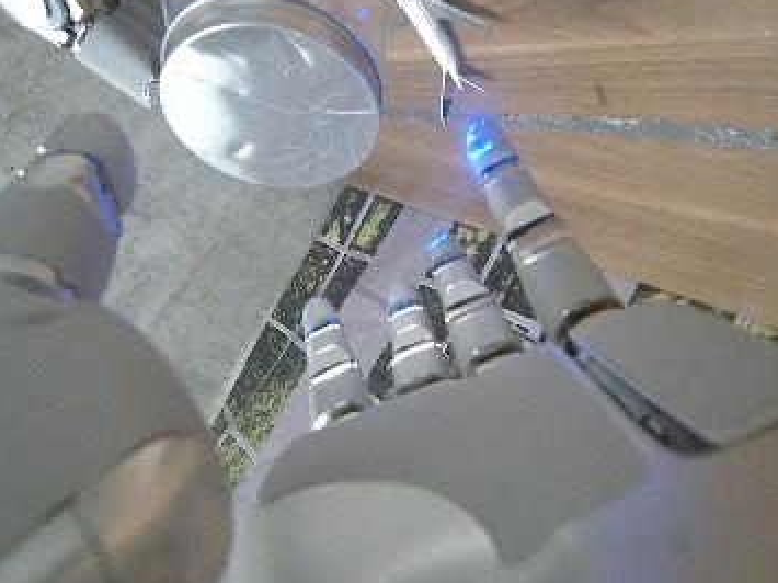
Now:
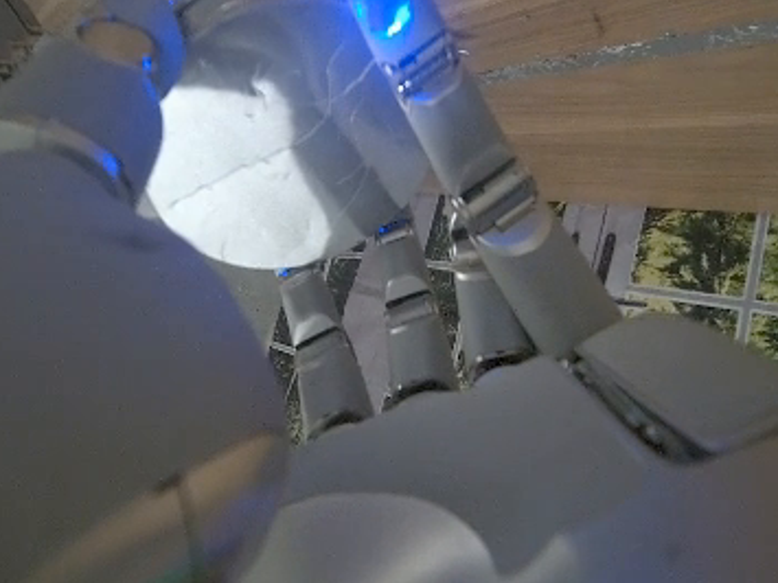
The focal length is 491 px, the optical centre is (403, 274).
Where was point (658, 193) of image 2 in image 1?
[650, 272]
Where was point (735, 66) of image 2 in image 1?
[717, 164]
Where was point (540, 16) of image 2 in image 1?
[551, 75]
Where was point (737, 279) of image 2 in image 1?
hidden
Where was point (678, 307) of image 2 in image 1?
hidden
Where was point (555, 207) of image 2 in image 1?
hidden
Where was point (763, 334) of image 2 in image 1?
hidden
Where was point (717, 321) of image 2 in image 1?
hidden
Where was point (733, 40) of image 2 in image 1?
[715, 139]
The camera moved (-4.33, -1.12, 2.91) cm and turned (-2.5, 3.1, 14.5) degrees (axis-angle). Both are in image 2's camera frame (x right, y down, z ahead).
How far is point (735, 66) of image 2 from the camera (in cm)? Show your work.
Match in image 1: (717, 164)
Lens distortion: small, but non-square pixels can throw off triangulation
Depth by eye ~ 32.4 cm
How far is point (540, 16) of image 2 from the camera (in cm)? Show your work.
Match in image 1: (551, 75)
Lens distortion: small, but non-square pixels can throw off triangulation
Depth by eye ~ 34.2 cm
